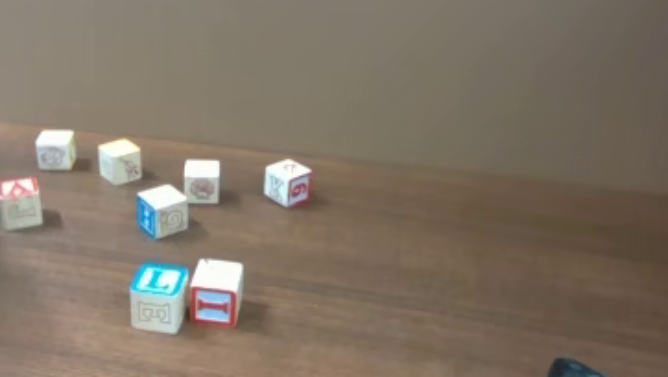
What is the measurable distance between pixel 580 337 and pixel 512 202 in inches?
7.38

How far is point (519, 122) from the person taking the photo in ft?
2.014

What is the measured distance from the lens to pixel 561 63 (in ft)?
1.920

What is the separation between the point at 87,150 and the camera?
23.21 inches

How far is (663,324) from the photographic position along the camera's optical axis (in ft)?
1.468

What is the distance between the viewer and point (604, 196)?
620 millimetres

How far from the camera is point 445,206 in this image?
568 mm

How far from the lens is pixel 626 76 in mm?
589

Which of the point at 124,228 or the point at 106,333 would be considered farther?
the point at 124,228

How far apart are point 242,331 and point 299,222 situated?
148 mm

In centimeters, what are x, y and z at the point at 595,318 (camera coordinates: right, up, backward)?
(17.8, -8.9, -44.4)

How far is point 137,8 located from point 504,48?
35.6 centimetres

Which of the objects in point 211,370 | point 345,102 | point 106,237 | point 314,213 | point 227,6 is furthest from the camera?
point 345,102

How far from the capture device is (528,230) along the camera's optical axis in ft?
1.791

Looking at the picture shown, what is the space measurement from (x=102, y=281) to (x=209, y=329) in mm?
91

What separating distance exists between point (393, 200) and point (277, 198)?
10.9 centimetres

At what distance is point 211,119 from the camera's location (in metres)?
0.623

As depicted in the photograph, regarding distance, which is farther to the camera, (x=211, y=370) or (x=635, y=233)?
(x=635, y=233)

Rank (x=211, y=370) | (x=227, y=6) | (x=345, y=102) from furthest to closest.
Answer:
(x=345, y=102) > (x=227, y=6) > (x=211, y=370)

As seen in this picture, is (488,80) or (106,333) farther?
(488,80)

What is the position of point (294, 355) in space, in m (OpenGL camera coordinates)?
(-0.025, -0.102, -0.370)

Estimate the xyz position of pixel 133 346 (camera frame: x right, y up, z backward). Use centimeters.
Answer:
(-12.3, -9.7, -35.7)

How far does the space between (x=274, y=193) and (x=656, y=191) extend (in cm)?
38.6
